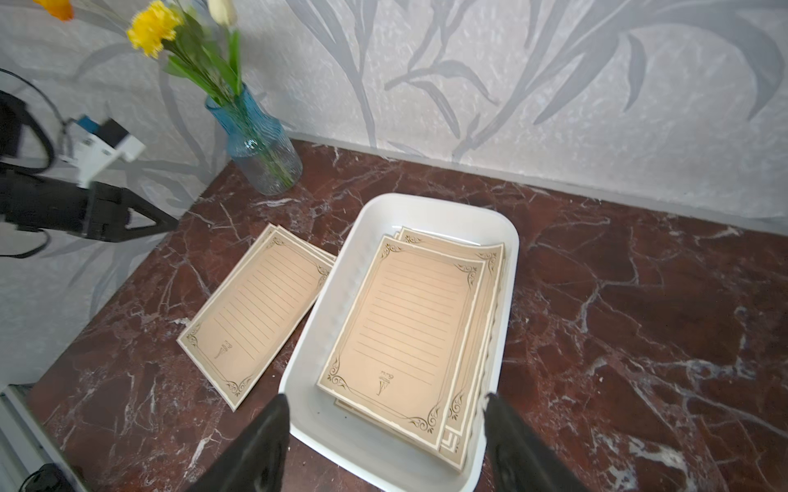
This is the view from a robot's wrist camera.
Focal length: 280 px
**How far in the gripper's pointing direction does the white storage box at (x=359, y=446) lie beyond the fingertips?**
14.5 centimetres

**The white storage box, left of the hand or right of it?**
left

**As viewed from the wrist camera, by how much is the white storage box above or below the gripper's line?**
27.7 centimetres down

